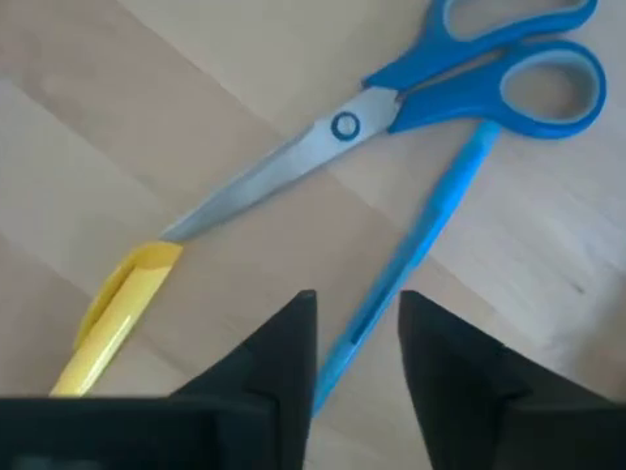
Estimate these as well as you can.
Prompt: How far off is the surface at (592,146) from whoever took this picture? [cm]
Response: 17.9cm

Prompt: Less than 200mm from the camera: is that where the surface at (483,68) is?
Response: yes

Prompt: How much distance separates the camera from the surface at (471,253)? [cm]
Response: 17.5cm

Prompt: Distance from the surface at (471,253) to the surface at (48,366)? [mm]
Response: 172mm

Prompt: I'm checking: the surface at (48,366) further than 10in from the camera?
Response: no

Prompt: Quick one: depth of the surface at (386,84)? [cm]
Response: 16.9cm

